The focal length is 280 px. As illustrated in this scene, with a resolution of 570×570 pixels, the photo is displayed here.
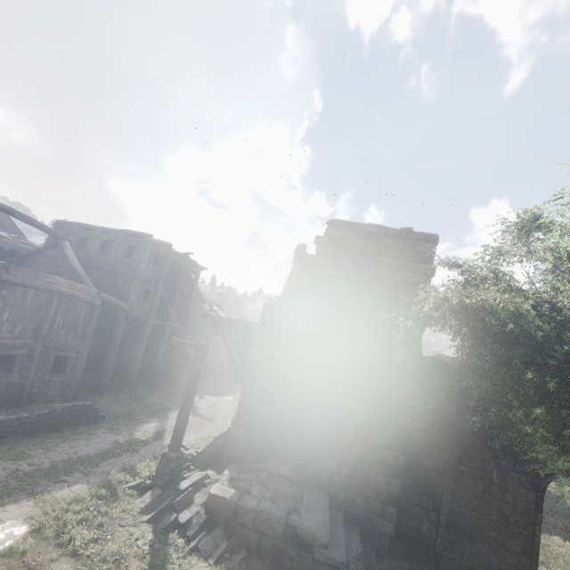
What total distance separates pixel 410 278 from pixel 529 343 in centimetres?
577

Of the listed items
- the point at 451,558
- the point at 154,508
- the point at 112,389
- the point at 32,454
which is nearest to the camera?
the point at 154,508

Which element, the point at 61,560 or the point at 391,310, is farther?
the point at 391,310

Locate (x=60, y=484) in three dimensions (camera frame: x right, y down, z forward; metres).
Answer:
(-6.27, 5.57, 7.95)

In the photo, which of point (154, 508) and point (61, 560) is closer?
point (61, 560)

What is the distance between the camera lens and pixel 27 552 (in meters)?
5.77

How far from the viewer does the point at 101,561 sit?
596 centimetres

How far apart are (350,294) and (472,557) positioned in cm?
1088

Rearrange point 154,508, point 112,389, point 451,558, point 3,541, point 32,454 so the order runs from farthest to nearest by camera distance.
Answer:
point 112,389
point 451,558
point 32,454
point 154,508
point 3,541

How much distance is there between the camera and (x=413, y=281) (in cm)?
1055

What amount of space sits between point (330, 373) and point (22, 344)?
13834 millimetres

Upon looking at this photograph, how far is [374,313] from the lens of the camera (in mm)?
10609

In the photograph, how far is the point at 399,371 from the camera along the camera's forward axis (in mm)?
10078

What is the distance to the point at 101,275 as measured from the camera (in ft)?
65.1

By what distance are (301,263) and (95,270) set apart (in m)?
14.9

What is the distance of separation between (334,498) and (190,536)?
4768 millimetres

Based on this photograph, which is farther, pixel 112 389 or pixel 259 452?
pixel 112 389

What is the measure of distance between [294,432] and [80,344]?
12447 millimetres

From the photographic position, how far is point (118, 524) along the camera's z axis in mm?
7250

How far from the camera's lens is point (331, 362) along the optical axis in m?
10.5

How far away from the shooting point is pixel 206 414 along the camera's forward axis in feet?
61.8

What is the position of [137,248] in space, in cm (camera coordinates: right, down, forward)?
(-1020, -256, 1972)

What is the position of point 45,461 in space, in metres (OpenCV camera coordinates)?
(-7.45, 5.51, 8.88)
